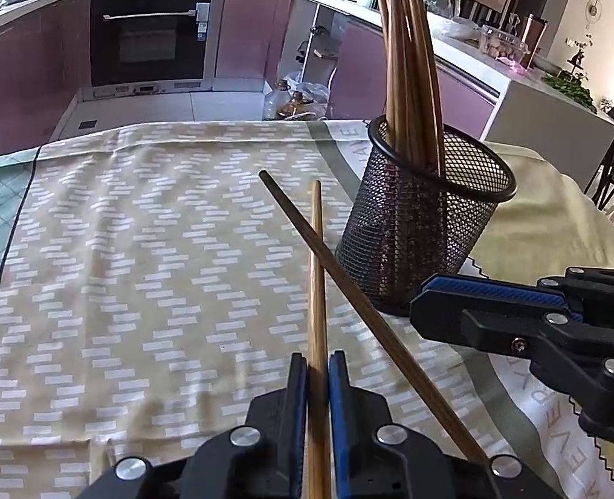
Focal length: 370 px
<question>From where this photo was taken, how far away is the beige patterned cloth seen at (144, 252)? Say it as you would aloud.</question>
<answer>Two hundred twenty-three millimetres</answer>
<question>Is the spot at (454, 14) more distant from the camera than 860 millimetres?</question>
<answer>Yep</answer>
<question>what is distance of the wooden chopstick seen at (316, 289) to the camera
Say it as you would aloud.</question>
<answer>One hundred forty-seven millimetres</answer>
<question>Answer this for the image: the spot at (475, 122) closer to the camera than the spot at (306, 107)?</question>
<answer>Yep</answer>
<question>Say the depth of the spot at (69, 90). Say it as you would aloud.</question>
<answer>One thousand eight hundred six millimetres</answer>
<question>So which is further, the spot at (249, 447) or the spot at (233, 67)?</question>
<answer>The spot at (233, 67)</answer>
